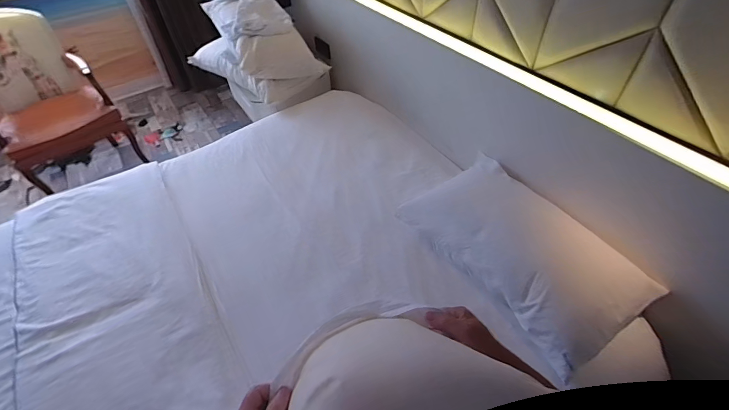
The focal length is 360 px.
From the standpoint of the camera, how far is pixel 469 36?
4.839ft

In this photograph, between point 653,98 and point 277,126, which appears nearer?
point 653,98

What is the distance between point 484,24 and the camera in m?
1.367

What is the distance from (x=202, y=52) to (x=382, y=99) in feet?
3.955

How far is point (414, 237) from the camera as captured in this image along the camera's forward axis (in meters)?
1.315

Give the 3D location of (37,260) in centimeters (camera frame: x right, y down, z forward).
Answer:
(-123.2, 20.8, 134.9)

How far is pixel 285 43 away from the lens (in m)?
1.917

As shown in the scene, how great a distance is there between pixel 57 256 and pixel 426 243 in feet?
4.567

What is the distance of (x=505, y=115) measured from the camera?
133.4cm

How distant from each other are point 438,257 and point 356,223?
341mm

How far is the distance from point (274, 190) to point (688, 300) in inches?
58.23

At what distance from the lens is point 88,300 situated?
4.095ft

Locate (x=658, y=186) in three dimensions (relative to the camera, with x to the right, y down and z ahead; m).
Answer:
(0.774, -0.048, 0.942)

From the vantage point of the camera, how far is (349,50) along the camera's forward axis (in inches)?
83.52

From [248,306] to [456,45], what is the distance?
125.2cm

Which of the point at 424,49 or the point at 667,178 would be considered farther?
the point at 424,49

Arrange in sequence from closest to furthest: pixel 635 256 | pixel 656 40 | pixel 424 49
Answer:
pixel 656 40, pixel 635 256, pixel 424 49

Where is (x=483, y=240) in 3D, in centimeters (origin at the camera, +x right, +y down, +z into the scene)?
(38.8, 11.7, 116.5)

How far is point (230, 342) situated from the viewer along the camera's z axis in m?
1.128

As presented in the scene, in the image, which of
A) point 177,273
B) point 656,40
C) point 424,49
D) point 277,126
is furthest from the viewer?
point 277,126

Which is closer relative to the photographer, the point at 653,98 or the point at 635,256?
the point at 653,98

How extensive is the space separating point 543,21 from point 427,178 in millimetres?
697

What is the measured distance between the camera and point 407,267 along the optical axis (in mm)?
1212
